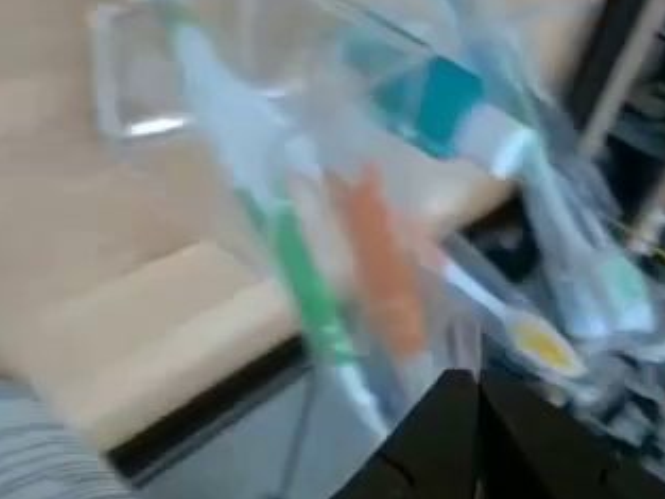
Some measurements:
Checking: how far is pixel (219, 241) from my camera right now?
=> 31.4 centimetres
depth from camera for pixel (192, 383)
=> 36.7 centimetres
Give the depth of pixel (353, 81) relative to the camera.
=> 28.4 centimetres
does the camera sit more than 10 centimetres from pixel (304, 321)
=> yes
